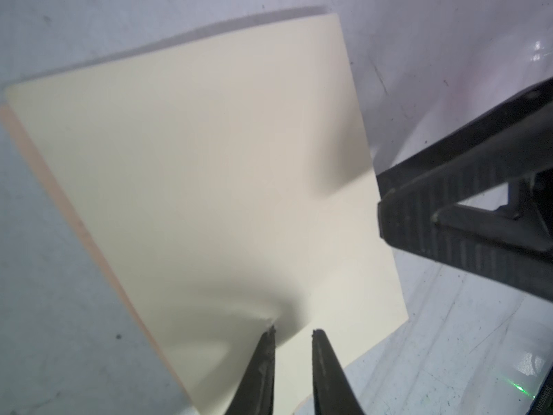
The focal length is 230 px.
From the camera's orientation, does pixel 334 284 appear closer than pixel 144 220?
No

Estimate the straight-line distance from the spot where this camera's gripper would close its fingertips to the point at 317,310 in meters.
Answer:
0.020

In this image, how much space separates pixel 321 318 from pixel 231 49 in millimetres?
106

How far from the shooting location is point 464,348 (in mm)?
172

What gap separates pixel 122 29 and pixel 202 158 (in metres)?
0.036

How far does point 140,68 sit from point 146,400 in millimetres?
96

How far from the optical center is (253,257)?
8.8 cm

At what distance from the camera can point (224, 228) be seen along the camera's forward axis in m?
0.081

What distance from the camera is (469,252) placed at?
69 mm

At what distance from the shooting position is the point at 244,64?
7.6cm

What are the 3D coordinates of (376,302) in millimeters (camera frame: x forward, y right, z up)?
(122, 53, -47)

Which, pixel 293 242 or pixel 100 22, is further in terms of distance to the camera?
pixel 293 242

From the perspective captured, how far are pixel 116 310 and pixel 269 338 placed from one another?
0.170 ft

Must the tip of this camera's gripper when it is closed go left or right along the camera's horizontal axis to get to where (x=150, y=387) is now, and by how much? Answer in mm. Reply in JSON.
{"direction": "left", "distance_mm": 44}

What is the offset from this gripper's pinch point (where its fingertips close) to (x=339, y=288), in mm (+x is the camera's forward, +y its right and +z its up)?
(14, 27, 15)

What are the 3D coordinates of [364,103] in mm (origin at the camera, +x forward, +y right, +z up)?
(100, 38, 42)

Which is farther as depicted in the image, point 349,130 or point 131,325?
point 349,130

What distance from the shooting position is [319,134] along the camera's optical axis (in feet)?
0.300

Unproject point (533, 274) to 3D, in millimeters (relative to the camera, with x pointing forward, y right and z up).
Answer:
(63, 71, -17)

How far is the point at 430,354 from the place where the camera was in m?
0.152

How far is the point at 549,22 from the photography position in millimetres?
169

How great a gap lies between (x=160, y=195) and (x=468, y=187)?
90mm

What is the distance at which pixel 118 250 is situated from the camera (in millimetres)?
68

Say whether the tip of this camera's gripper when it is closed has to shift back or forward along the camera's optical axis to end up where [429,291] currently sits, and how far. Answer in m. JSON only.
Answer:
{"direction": "forward", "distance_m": 0.047}

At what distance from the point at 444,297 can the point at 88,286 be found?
0.187m
